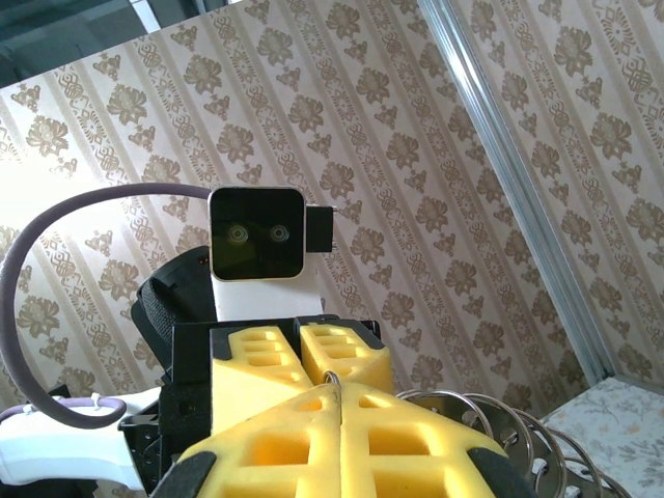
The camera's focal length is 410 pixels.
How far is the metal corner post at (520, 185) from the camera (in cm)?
77.4
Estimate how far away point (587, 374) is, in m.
0.82
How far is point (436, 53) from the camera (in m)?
0.80
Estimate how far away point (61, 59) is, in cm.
257.6
